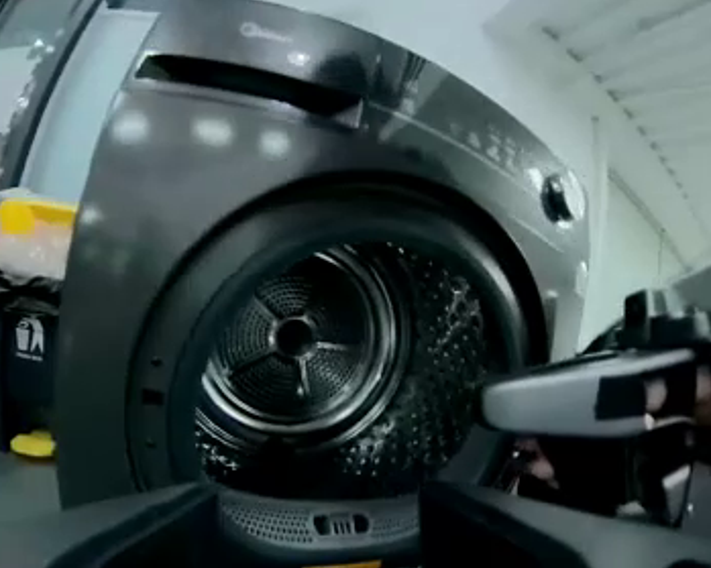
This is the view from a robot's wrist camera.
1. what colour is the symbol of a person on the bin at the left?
the symbol is white.
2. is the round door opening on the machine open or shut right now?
it's open
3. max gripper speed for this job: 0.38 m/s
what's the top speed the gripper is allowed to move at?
the gripper can go up to 0.38 m/s.
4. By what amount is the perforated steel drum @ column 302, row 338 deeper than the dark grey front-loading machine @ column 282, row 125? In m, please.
Approximately 0.494 meters
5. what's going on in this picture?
a wide-angle view from a gripper facing a front-loading laundry machine with an empty drum, with a bin off to the left.
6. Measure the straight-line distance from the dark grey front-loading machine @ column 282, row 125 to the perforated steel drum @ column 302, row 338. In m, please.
Approximately 0.564 meters
